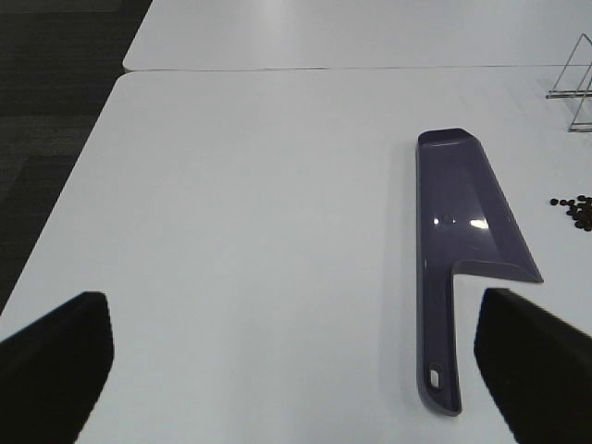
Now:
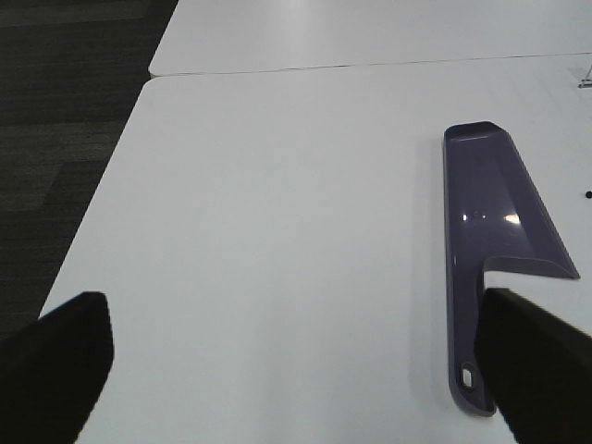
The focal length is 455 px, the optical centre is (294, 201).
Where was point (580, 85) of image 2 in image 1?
[547, 96]
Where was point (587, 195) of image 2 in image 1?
[552, 202]
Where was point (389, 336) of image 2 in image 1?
[361, 337]
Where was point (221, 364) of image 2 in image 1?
[192, 365]
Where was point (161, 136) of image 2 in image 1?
[134, 132]
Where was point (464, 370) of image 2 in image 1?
[432, 370]
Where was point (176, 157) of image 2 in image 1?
[149, 154]
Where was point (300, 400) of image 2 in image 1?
[271, 401]
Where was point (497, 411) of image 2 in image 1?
[466, 410]
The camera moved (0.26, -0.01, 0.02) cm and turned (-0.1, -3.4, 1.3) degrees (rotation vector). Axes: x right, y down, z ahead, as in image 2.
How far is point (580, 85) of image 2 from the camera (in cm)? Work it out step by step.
Match in image 1: (547, 96)
Lens distortion: small
Without the rotation = (547, 96) rotated by (0.1, 3.4, -1.3) degrees = (581, 85)
Shift in x = 581 - 580 = 1 px, too small to triangulate
Depth: about 60.5 cm
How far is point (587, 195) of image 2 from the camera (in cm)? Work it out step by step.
Match in image 1: (552, 202)
Lens distortion: small
Without the rotation = (552, 202) rotated by (0.1, 3.4, -1.3) degrees = (589, 195)
Shift in x = 589 - 587 = 2 px, too small to triangulate
Depth: about 48.3 cm
